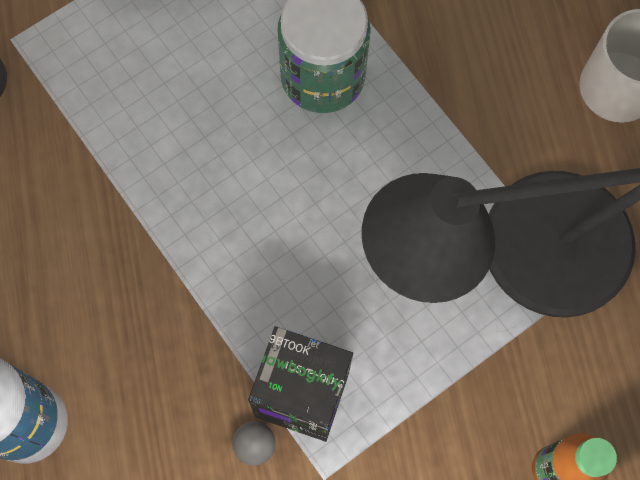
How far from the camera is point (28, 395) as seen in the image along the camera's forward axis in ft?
2.74

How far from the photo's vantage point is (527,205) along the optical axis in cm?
101.4

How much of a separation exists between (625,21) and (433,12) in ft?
0.66

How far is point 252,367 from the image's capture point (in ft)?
3.23

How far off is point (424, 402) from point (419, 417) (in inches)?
0.59

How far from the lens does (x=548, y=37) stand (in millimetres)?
1087

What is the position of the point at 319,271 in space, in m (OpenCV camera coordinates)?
(0.000, 0.031, 1.011)

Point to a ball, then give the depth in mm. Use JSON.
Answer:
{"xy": [254, 443], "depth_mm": 924}

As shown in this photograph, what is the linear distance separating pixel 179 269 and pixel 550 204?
37.3 cm

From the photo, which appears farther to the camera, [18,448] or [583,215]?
[583,215]

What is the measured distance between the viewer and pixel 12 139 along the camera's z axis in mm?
1049

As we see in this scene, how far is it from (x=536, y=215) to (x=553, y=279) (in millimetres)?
66

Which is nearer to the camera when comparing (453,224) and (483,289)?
(453,224)

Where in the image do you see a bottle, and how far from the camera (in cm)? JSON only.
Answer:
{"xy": [575, 459], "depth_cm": 83.6}

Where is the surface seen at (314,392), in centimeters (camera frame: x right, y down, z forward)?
(-0.5, 12.7, 85.0)

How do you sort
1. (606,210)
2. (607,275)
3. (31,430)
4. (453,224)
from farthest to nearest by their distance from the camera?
(607,275) → (606,210) → (31,430) → (453,224)

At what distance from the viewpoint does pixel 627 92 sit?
99.5cm

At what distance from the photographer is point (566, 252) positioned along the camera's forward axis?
1000 mm

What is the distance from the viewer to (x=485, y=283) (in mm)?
1009
